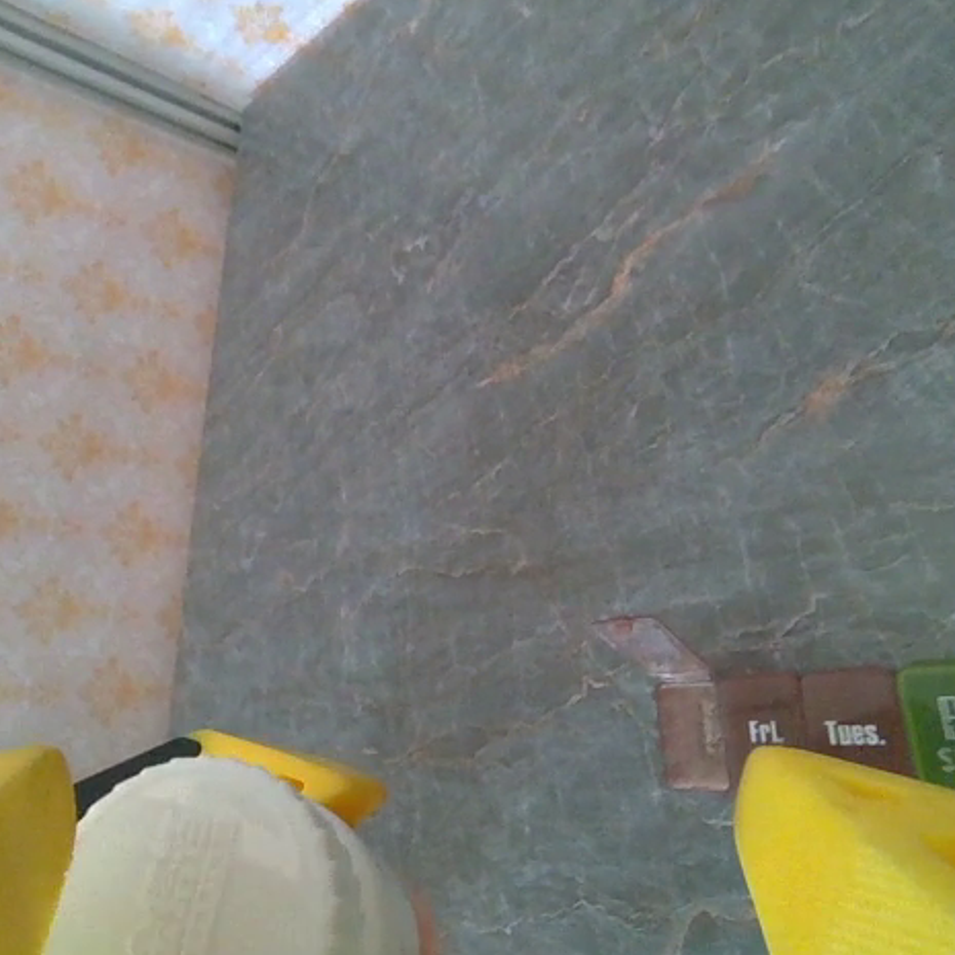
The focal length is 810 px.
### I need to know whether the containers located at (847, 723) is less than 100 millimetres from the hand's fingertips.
nope

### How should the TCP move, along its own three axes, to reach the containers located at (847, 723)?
It's 135 millimetres right, 100 millimetres down and 118 millimetres forward in the gripper's frame.

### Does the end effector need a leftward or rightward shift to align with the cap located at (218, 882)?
Going by the photo, left.

